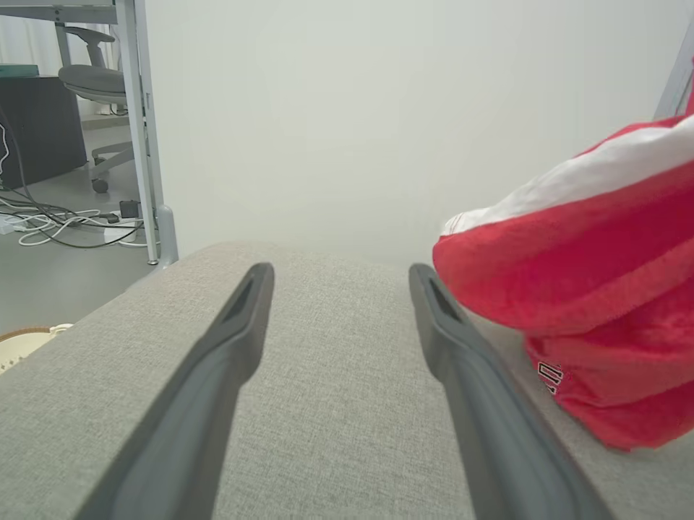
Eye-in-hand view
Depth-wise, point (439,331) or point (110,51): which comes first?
point (439,331)
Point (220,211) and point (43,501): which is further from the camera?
point (220,211)
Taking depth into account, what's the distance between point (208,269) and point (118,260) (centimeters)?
94.1 centimeters
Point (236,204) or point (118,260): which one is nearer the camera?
point (236,204)
